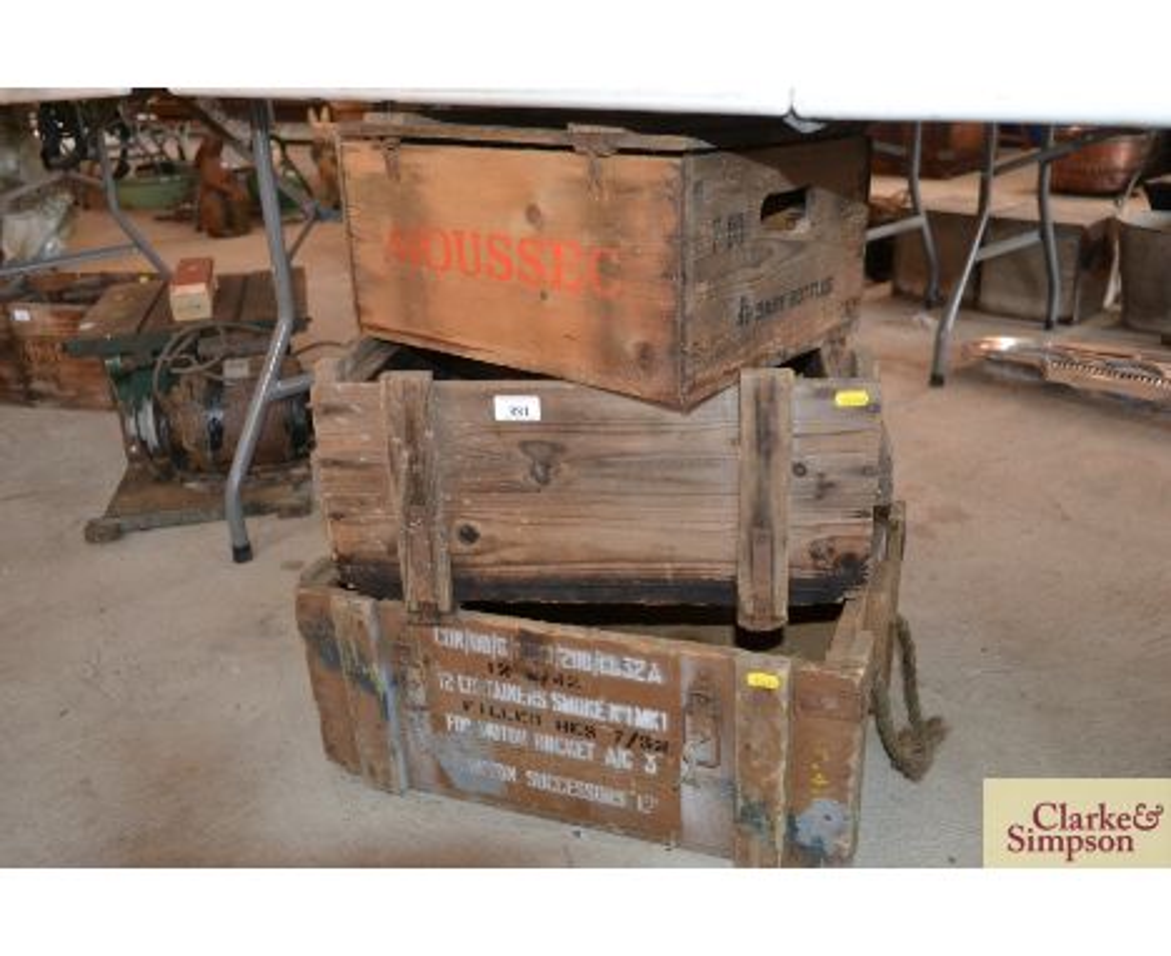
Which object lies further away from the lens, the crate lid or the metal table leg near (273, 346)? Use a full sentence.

As for the crate lid and the metal table leg near (273, 346), the farther away is the metal table leg.

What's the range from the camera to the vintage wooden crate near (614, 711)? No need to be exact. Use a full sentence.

Along the camera's viewing axis, the vintage wooden crate near (614, 711) is 1.9 m out.

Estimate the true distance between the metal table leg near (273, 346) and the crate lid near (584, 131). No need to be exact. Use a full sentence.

The Euclidean distance from the metal table leg near (273, 346) to the crate lid near (584, 131) measures 1.0 m.

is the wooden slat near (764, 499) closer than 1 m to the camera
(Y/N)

N

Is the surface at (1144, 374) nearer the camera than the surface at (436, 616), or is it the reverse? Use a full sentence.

Out of the surface at (1144, 374) and the surface at (436, 616), closest to the camera is the surface at (436, 616).

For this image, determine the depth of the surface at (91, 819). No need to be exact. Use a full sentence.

The image puts the surface at (91, 819) at a depth of 2.0 m.

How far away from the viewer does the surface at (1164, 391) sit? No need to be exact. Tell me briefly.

The surface at (1164, 391) sits 3.1 m from the camera.

